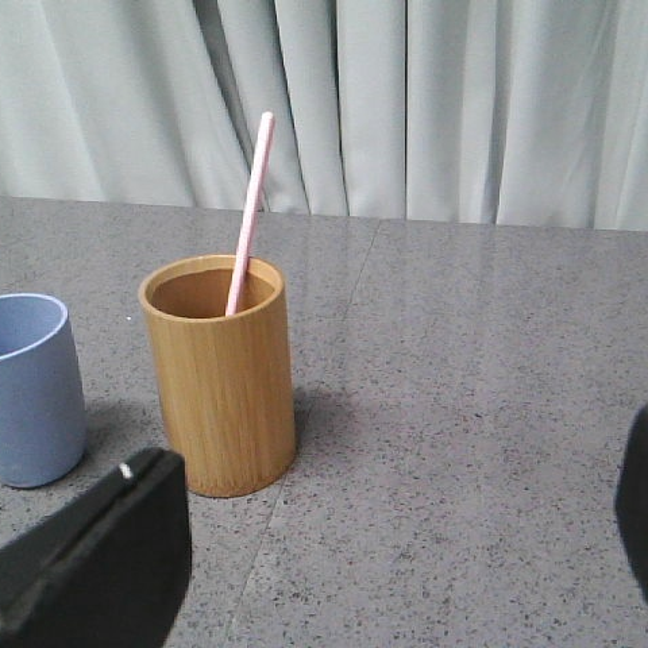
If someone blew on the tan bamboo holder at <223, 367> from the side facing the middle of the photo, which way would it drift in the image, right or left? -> left
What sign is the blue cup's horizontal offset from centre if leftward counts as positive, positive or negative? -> positive
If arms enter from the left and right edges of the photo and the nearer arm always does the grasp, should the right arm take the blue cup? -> no
